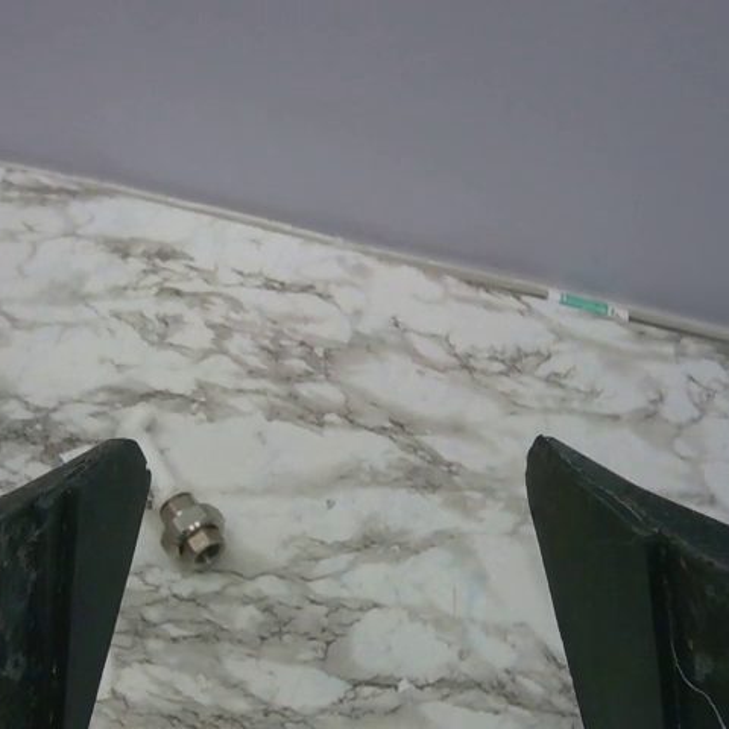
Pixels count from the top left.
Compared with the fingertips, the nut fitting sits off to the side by 9.9 centimeters to the left.
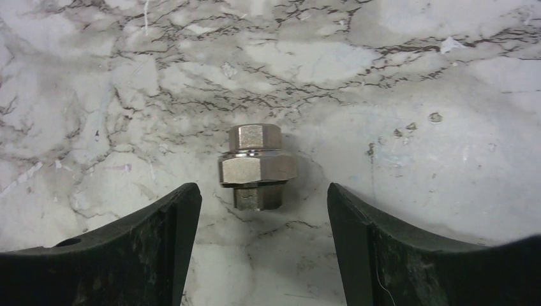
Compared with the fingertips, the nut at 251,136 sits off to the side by 0.5 centimeters to the left.
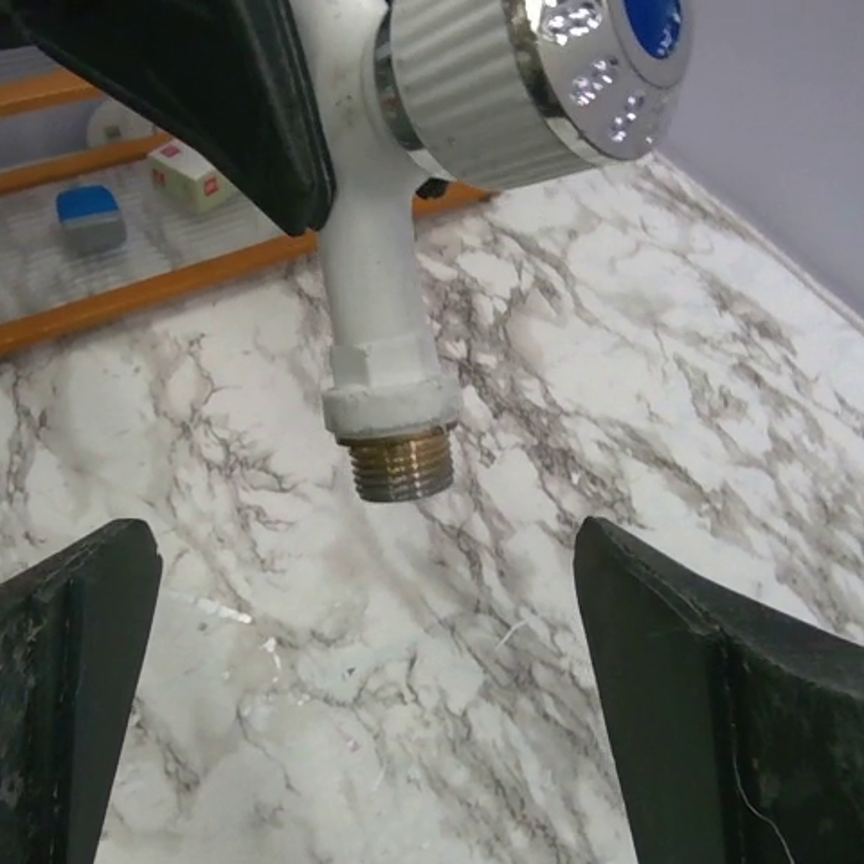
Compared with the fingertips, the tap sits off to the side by 0.2 centimeters to the left.
